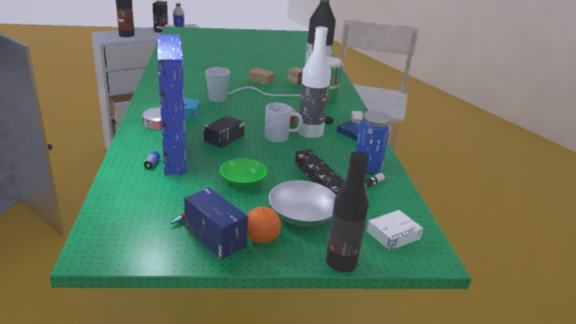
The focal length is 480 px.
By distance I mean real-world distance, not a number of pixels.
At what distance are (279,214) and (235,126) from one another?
392 mm

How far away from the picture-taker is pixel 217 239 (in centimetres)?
88.7

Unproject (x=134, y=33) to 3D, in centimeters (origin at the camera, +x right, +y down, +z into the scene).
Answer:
(-86.8, -72.9, 264.4)

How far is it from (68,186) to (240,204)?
1.89 metres

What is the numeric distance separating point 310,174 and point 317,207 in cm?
12.0

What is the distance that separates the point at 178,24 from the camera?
9.103 feet

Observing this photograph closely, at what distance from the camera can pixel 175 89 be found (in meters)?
1.04

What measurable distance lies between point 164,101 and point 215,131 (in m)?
0.24

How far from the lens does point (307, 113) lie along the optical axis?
1.34 meters

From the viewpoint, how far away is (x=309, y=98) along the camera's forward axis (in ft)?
4.31

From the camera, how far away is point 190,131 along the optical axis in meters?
1.35

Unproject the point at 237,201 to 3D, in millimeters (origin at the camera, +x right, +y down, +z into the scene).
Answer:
(-113, 89, 1069)

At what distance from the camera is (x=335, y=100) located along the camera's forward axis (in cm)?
160.0

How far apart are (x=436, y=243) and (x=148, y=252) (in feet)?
1.88

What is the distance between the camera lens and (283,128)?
1.32 meters

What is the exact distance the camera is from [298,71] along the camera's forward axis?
5.611ft

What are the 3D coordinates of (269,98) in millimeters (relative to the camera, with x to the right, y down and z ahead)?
(-62, -212, 1597)

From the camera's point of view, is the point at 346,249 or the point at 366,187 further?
the point at 366,187

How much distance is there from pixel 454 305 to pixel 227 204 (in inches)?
59.47
